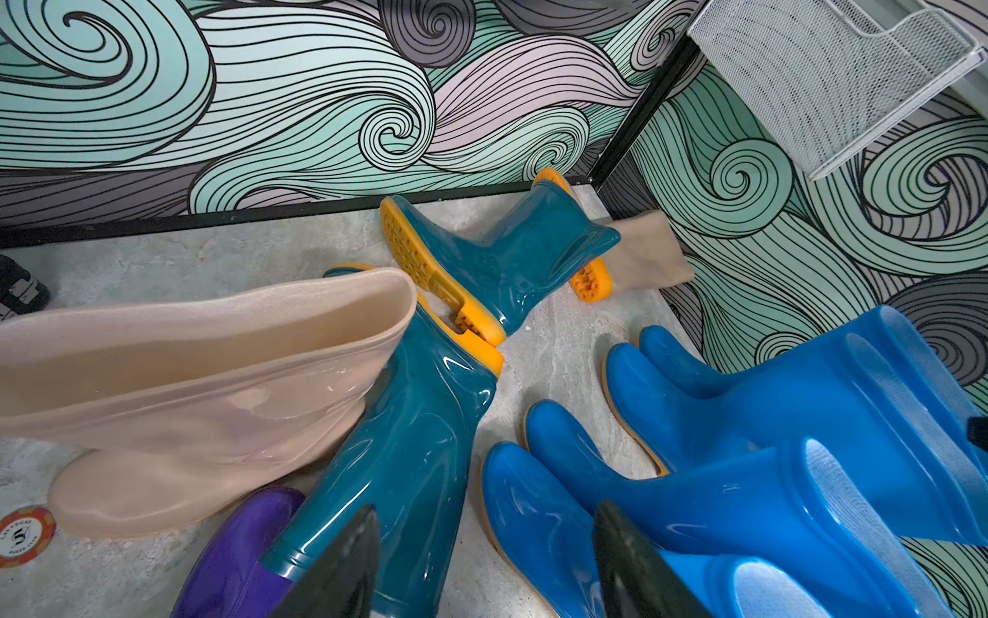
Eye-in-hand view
What advance is still needed to bring the fingertips level with the blue boot at [399, 466]?
1) 2.4 centimetres 2) 17.5 centimetres 3) 9.1 centimetres 4) 4.7 centimetres

2

How far does the back teal boot at [492, 275] sit from the gripper fingertips?
1) 67.8 centimetres 2) 39.0 centimetres

2

What lateral offset separates the blue boot at [399, 466] from the gripper's fingertips?
1) 8.5 centimetres left 2) 8.5 centimetres right

1

